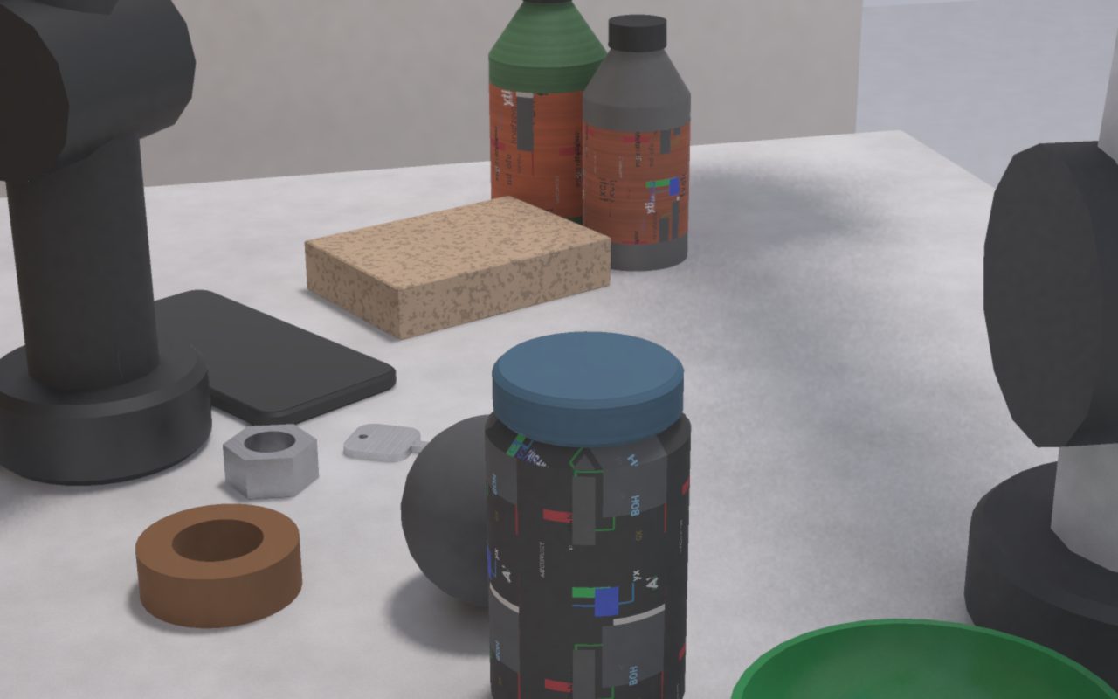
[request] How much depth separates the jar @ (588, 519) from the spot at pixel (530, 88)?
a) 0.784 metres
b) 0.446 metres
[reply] b)
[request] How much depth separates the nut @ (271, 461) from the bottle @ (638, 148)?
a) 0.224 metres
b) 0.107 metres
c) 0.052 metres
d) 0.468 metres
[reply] a)
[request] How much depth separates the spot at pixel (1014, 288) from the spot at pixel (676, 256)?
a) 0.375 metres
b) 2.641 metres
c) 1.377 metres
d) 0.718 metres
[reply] a)
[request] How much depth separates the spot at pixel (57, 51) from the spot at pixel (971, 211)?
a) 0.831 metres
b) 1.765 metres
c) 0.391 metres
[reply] c)
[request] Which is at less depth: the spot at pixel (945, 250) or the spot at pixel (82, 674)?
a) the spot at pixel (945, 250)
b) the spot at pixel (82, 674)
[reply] b)
